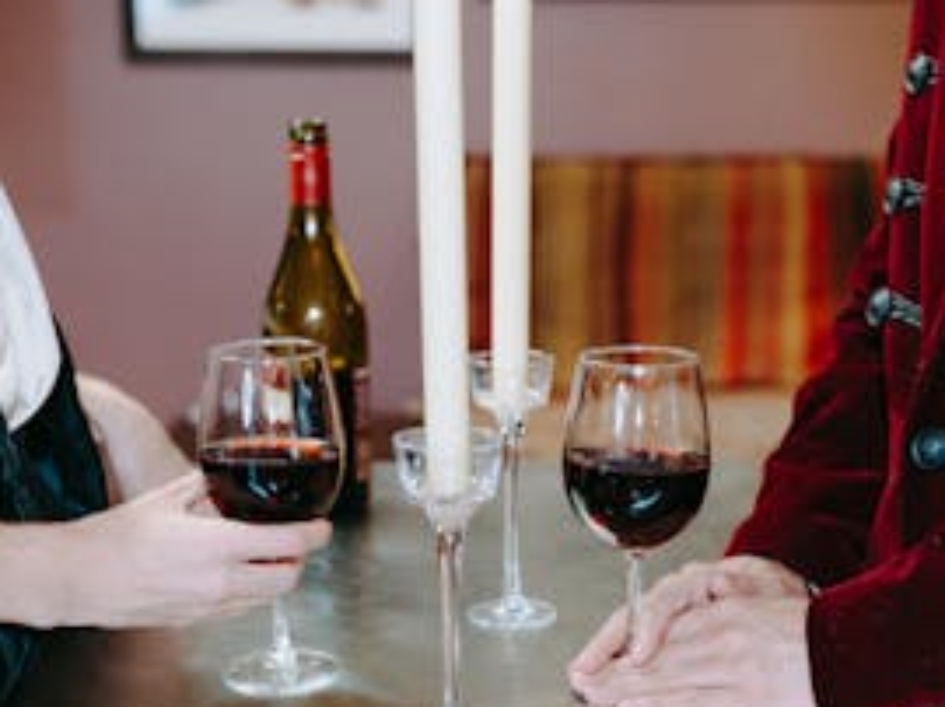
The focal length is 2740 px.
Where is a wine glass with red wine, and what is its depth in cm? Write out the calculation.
Location: (271, 474)
Opposite edges: (267, 337), (285, 694)
Apparent size = sqrt((285 - 267)^2 + (694 - 337)^2) = 357 px
Physical size ≈ 19.3 cm
Depth = focal length * physical size / apparent size = 2740 * 19.3 / 357 = 148.1 cm
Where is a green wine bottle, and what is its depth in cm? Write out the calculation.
Location: (323, 302)
Opposite edges: (295, 124), (362, 512)
Apparent size = sqrt((362 - 295)^2 + (512 - 124)^2) = 394 px
Physical size ≈ 29.5 cm
Depth = focal length * physical size / apparent size = 2740 * 29.5 / 394 = 205.2 cm
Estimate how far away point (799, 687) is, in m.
1.483
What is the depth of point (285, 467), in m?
1.469
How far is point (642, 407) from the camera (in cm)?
148.6
